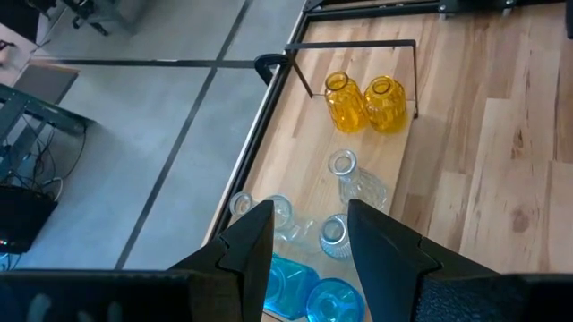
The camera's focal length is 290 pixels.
Kindly provide the distance between the blue bottle seen at (293, 278) and the yellow vase seen at (343, 95). (Unit: cm) Roughly is fine. -> 27 centimeters
Tell me how far into the scene the blue bottle seen at (293, 278) sits, measured from the camera. (Unit: cm) Roughly is fine. -> 36 centimeters
How wide is the yellow vase seen at (343, 95) from the gripper's point of view in cm? Roughly is fine. -> 5 centimeters
